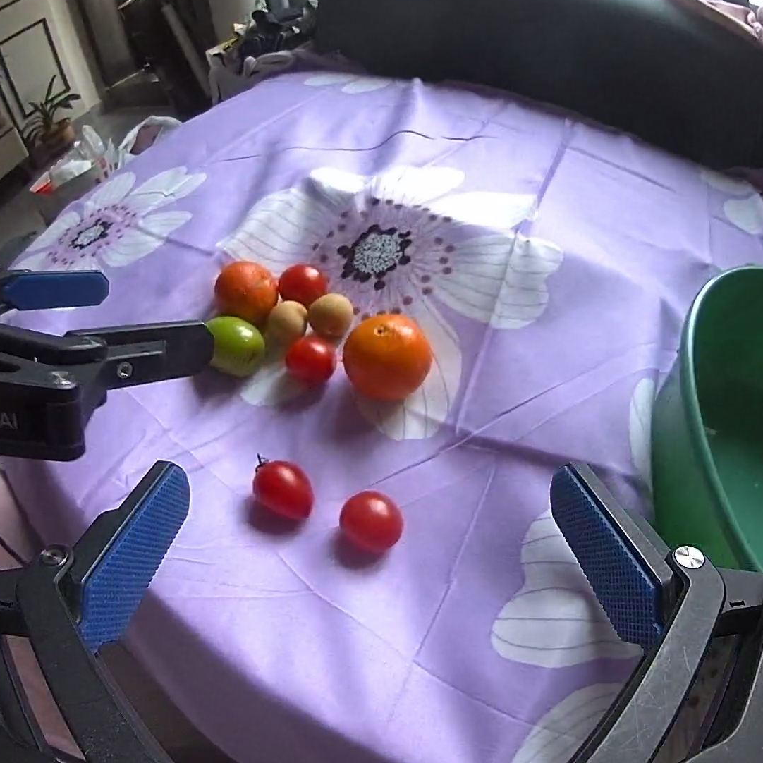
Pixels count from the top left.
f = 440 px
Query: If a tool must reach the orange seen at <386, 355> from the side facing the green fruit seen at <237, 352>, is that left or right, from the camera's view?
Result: left
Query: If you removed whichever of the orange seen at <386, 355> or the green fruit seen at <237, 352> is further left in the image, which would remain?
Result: the orange
